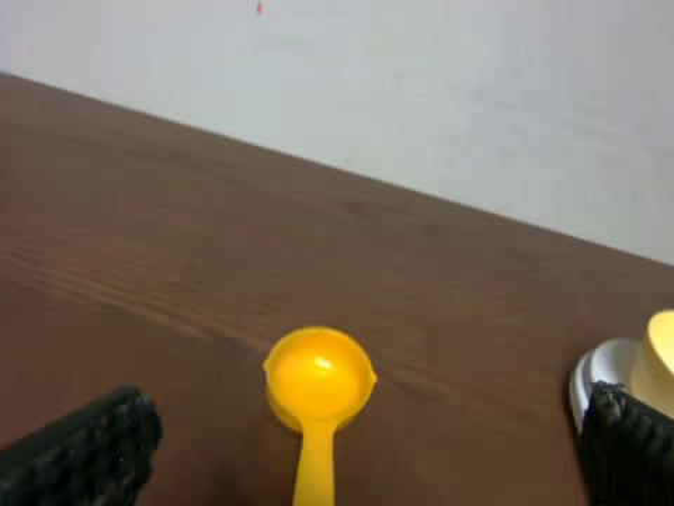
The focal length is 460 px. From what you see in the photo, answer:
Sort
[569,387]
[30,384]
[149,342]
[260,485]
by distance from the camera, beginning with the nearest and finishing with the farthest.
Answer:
[260,485] → [30,384] → [149,342] → [569,387]

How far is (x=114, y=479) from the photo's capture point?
3.42 inches

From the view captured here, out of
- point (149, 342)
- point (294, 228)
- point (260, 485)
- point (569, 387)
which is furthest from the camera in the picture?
point (294, 228)

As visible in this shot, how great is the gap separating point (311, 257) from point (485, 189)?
0.293 meters

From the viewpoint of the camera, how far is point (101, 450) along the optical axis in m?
0.083

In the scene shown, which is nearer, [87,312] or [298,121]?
[87,312]

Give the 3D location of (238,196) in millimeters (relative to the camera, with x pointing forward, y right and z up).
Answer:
(489, -103, 60)

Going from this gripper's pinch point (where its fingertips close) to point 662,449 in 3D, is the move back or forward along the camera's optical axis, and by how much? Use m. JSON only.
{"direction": "back", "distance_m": 0.025}

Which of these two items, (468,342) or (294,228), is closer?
(468,342)

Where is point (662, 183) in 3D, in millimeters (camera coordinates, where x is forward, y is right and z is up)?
(549, 416, 89)

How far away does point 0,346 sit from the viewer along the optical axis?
280 millimetres

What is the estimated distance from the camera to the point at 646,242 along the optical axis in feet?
1.946

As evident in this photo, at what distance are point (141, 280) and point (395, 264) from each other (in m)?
0.222

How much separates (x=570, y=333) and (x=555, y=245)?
7.39 inches

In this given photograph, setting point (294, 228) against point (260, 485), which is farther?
point (294, 228)

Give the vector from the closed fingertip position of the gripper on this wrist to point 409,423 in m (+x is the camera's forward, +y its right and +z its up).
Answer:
(0.197, 0.040, -0.077)

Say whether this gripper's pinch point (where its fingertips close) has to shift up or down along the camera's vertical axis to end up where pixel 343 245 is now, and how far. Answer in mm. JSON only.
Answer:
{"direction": "up", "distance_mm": 41}

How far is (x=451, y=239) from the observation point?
514 mm

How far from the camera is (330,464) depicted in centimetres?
24.1

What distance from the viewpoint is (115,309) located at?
32.2 cm

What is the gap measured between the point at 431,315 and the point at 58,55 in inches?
22.37

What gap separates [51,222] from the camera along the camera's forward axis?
1.262ft

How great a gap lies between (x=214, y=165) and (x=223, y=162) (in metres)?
0.014

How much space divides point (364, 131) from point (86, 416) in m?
0.540

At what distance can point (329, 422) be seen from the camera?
0.874 feet

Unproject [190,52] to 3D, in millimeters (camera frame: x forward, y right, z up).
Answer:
(569, -178, 244)

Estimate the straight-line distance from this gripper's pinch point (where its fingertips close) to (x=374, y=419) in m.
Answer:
0.207
